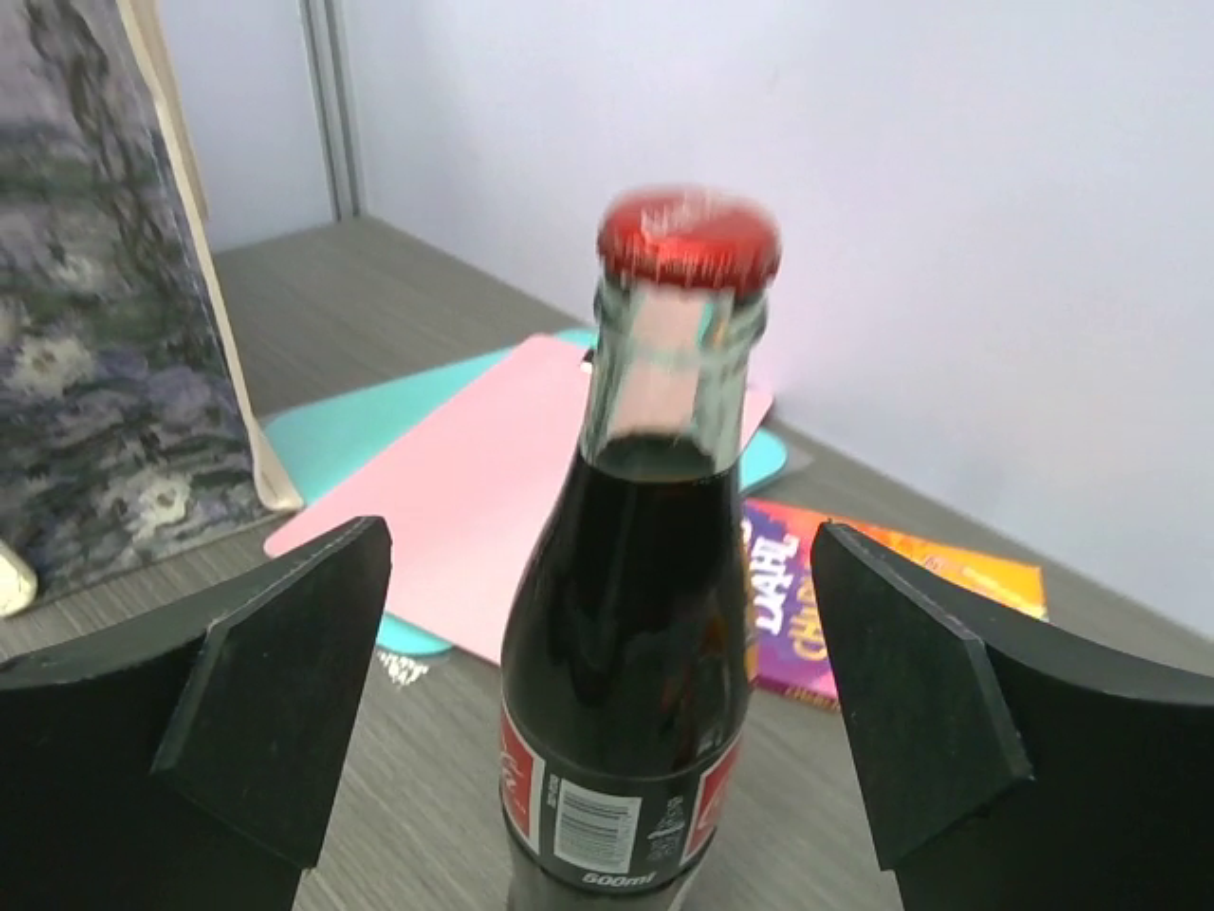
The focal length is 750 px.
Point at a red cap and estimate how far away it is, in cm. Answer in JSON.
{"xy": [680, 236], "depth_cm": 10.7}
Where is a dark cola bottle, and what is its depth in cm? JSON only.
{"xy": [630, 646], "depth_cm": 14.6}
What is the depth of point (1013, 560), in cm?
46.3
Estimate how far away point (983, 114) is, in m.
0.39
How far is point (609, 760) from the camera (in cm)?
15.6
